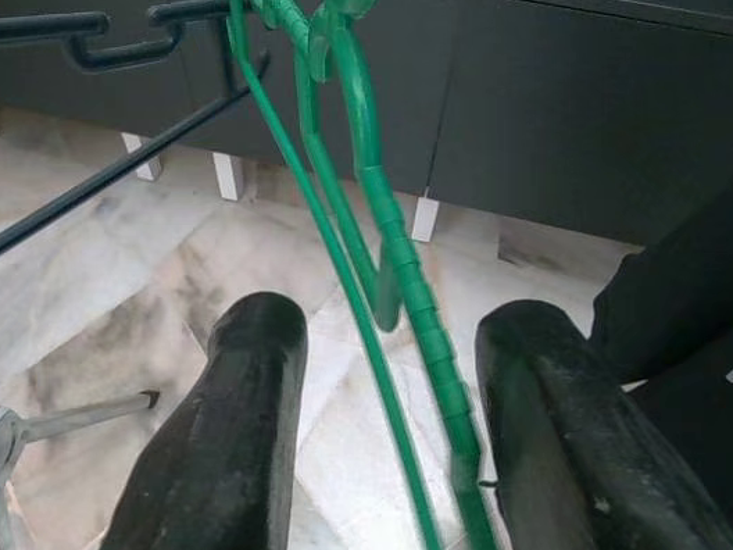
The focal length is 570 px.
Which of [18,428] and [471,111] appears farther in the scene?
[471,111]

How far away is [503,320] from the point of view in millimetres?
93

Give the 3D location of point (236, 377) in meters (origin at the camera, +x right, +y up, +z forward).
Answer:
(-0.016, -0.013, 0.071)

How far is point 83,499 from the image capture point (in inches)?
32.65

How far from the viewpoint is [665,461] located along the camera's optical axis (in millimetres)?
62

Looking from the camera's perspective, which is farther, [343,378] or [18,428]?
[343,378]

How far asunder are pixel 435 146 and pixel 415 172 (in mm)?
59

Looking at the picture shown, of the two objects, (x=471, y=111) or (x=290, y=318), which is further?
(x=471, y=111)

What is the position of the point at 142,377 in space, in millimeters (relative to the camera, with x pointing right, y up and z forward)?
(-379, -172, 947)

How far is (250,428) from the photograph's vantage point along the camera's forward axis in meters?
0.064

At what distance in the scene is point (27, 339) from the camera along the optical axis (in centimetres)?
98.0

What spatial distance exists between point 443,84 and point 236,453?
2.455 ft

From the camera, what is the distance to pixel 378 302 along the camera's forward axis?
107mm

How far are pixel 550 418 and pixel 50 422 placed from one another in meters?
0.738

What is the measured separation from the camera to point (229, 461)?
0.060 metres

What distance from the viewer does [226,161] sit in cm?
109.4

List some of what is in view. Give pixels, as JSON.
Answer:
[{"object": "green hanger", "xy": [369, 229]}]

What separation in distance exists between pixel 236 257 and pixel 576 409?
1069 mm
